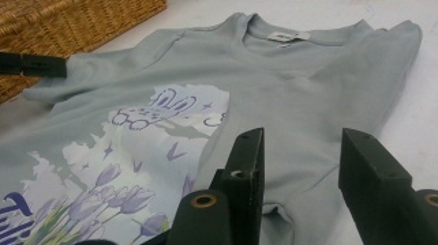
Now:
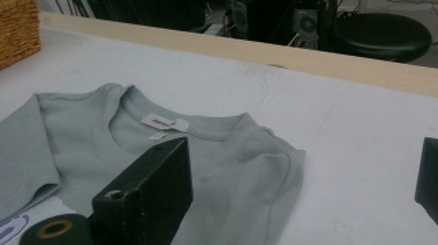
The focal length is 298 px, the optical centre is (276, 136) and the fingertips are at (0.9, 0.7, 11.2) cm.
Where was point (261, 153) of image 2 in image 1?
[380, 45]
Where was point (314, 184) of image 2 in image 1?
[433, 65]
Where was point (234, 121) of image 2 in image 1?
[349, 30]
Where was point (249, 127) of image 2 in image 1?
[365, 29]
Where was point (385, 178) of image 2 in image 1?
out of view
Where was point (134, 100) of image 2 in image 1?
[257, 26]
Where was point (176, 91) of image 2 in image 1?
[291, 19]
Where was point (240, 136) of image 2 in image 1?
[358, 37]
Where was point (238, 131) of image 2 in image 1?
[356, 34]
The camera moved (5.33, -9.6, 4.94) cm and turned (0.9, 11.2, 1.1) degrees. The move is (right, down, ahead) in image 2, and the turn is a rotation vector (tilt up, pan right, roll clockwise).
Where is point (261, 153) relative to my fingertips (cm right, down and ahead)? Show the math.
In image 1: (380, 45)
Lens distortion: small
Without the rotation = (380, 45) rotated by (-0.9, -11.2, -1.1) degrees = (316, 53)
Disparity in y = 53 − 153 = -100 px
Pixels from centre = 53 − 136 = -83 px
Depth = (focal length × move down − pixels from centre × move ahead) / disparity = (298 × (-9.6) − (-83) × 4.94) / (-100) = (-2860.8 − (-410.02)) / (-100) = -2450.78 / (-100) = 24.5 cm
Right of the camera = (x − centre x) × depth / focal length = (261 − 276) × 24.5 / 298 = -1.2 cm
Down from the camera = (y − centre y) × depth / focal length = (153 − 136) × 24.5 / 298 = 1.4 cm
Offset = (right, down, depth) − fingertips = (-1.2, 1.4, 24.5) − (0.9, 0.7, 11.2) = (-2.1, 0.7, 13.3) cm
Between the fingers? no
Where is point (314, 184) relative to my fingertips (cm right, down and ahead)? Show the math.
In image 1: (433, 65)
Lens distortion: small
Without the rotation = (433, 65) rotated by (-0.9, -11.2, -1.1) degrees = (363, 73)
Disparity in y = 73 − 184 = -111 px
Pixels from centre = 73 − 136 = -63 px
Depth = (focal length × move down − pixels from centre × move ahead) / disparity = (298 × (-9.6) − (-63) × 4.94) / (-111) = (-2860.8 − (-311.22)) / (-111) = -2549.58 / (-111) = 23.0 cm
Right of the camera = (x − centre x) × depth / focal length = (314 − 276) × 23.0 / 298 = 2.9 cm
Down from the camera = (y − centre y) × depth / focal length = (184 − 136) × 23.0 / 298 = 3.7 cm
Offset = (right, down, depth) − fingertips = (2.9, 3.7, 23.0) − (0.9, 0.7, 11.2) = (2.0, 3.0, 11.8) cm
Between the fingers? no
